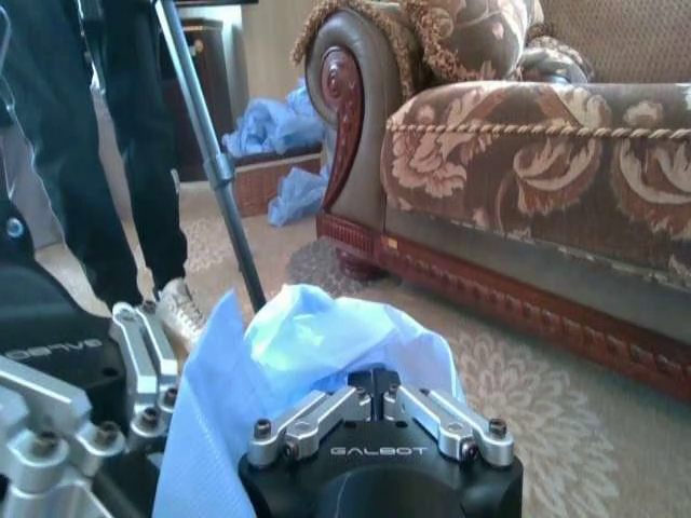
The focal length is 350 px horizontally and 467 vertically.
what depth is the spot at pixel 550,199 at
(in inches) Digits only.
24.9
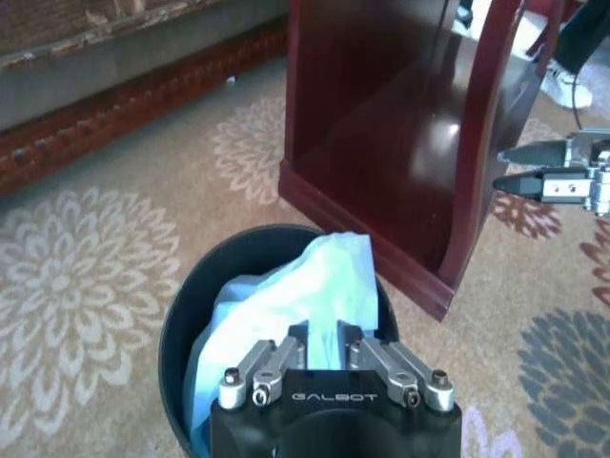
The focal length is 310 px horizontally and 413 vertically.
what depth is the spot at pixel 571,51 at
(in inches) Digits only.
47.4
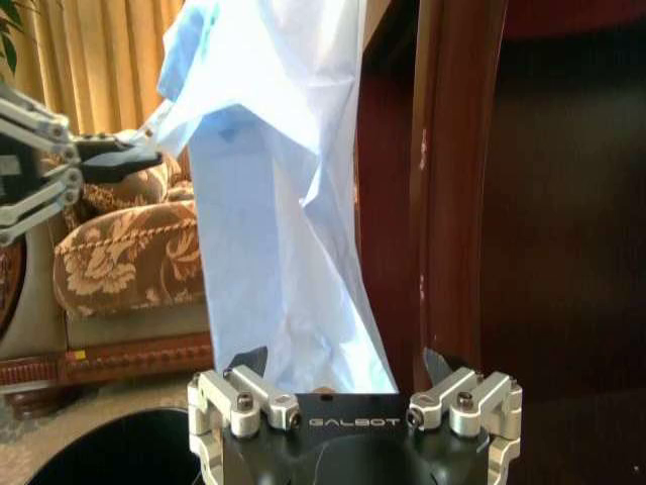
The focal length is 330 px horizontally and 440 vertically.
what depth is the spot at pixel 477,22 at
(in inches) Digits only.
11.2
